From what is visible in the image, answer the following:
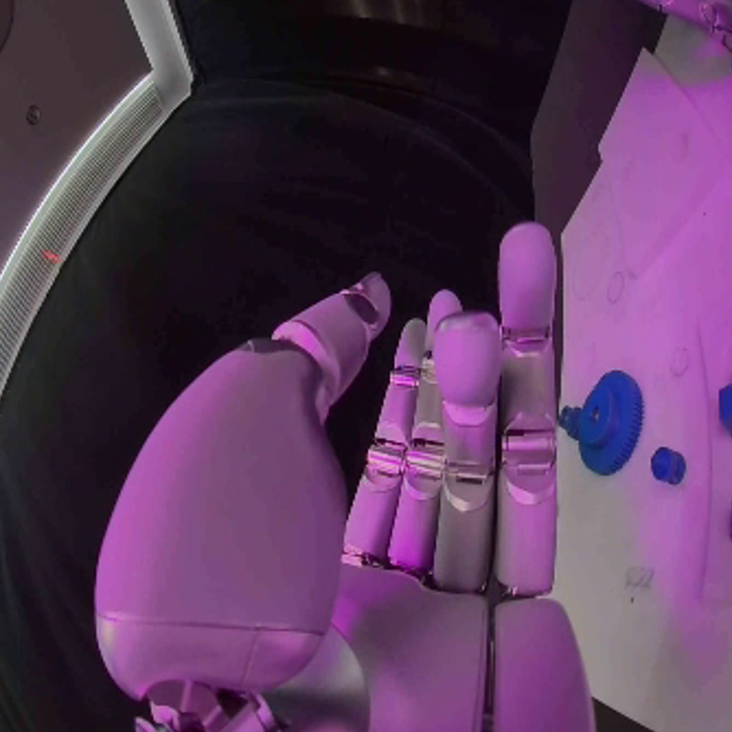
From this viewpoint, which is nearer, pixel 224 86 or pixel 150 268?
pixel 150 268

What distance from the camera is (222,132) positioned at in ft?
2.964

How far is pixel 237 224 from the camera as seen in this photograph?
0.750 meters

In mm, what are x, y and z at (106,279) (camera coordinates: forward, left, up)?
(706, 815, 242)

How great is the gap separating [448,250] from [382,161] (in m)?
0.318

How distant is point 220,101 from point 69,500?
1.302 metres

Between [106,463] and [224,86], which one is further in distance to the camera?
[224,86]

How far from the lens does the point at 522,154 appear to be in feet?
2.888

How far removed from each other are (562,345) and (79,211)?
1492 millimetres

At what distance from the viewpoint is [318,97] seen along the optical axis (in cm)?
95.2

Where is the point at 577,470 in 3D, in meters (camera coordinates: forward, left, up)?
(0.223, -0.189, -0.069)

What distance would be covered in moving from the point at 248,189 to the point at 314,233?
26.8 cm

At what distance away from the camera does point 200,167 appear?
841 millimetres

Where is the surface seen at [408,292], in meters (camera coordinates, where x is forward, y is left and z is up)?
(0.689, -0.100, 0.137)

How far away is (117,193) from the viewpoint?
0.839 meters

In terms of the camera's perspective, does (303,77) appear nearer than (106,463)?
No

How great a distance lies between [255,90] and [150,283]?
0.808m

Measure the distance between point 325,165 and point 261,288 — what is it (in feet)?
1.263

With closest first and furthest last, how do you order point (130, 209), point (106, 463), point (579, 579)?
point (579, 579) < point (106, 463) < point (130, 209)

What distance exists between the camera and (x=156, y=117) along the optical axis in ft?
3.095

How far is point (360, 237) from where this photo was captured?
736mm

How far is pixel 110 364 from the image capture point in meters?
0.617

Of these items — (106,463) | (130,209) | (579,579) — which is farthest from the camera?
(130,209)
